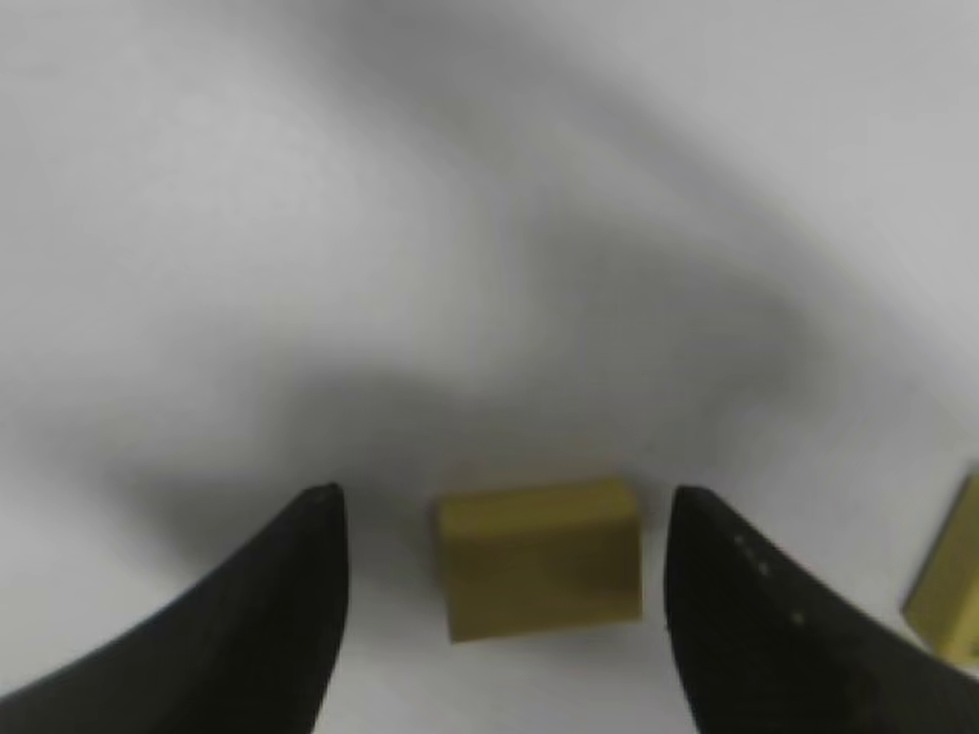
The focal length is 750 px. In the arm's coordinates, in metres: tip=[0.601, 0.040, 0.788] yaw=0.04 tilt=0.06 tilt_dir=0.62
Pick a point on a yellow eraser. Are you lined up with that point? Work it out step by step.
Yellow eraser: at (539, 558)
Where the gripper would land: (503, 539)
Offset right in the picture ≈ 0.006 m
Offset up in the picture ≈ -0.001 m
Picture right, in the arm's axes = (cos(yaw), sin(yaw)) = (cos(0.04), sin(0.04)) = (0.999, 0.040)
Picture up, in the arm's axes = (-sin(yaw), cos(yaw)) = (-0.040, 0.999)
Move = offset right × picture right + offset up × picture up = 0.006 × (0.999, 0.040) + (-0.001) × (-0.040, 0.999) = (0.006, -0.001) m
Target = tip + move = (0.601, 0.040) + (0.006, -0.001) = (0.607, 0.039) m
Distance to move = √(0.006² + (-0.001)²) = 0.006 m
Lined up (within 0.02 m)? 0.006 < 0.02, so yes
